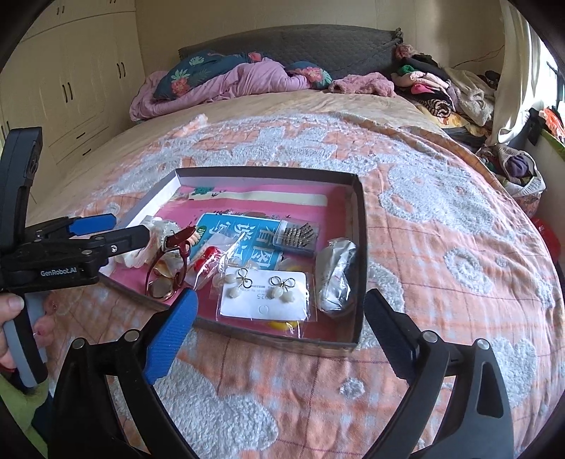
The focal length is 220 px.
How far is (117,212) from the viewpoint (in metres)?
0.327

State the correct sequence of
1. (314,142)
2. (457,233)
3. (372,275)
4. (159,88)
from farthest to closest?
1. (159,88)
2. (314,142)
3. (457,233)
4. (372,275)

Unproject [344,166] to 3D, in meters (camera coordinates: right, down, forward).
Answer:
(0.114, -0.117, 0.366)

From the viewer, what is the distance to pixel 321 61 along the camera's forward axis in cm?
139.5

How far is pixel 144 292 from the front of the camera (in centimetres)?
20.1

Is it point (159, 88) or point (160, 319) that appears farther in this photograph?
point (159, 88)

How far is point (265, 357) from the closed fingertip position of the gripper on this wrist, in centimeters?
7.2

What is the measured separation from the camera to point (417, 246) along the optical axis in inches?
8.45

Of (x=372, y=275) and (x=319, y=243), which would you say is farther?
(x=319, y=243)

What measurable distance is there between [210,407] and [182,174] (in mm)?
348

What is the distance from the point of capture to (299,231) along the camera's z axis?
0.222m

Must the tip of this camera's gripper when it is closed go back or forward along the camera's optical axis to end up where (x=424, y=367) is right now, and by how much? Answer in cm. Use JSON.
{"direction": "back", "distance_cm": 7.9}

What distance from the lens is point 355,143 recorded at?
0.457 meters

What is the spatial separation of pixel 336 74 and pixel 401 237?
1.820 metres

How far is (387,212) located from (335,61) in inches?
71.36

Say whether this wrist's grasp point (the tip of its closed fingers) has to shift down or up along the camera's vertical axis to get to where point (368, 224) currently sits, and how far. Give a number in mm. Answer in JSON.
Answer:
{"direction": "up", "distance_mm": 45}

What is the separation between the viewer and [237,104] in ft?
3.236

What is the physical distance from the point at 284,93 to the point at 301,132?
883 millimetres

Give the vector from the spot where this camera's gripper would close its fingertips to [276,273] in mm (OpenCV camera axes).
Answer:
(-5, -3, 40)

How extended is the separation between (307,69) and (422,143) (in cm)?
110.6

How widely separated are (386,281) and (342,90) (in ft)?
4.063

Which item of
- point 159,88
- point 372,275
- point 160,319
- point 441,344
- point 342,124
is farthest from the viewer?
point 159,88

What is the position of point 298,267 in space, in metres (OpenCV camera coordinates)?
(0.017, 0.033, 0.201)

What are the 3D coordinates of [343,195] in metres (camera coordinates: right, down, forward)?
(0.088, -0.050, 0.290)

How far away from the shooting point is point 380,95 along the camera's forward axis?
40.05 inches

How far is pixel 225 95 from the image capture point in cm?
121.8

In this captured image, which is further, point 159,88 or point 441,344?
point 159,88
